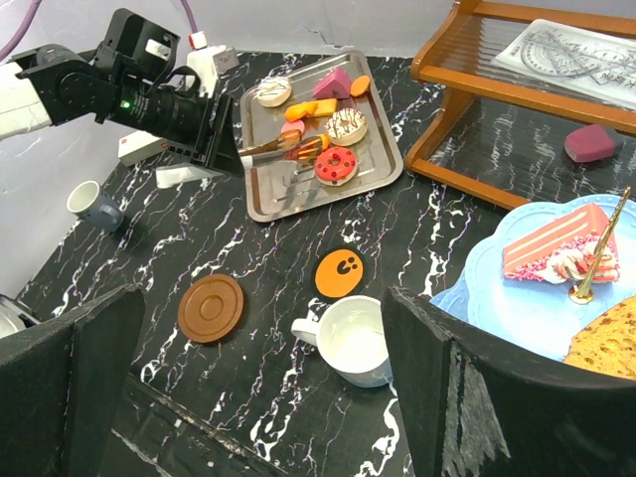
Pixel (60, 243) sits 33 inches from the camera.
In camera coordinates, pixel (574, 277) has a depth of 12 inches.
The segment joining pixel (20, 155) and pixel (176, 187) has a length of 12 inches.
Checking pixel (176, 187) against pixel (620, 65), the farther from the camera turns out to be pixel (176, 187).
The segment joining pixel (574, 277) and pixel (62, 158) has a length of 35 inches.
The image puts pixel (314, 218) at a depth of 27 inches.
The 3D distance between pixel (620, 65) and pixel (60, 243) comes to 37 inches.
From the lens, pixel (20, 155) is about 30 inches away.
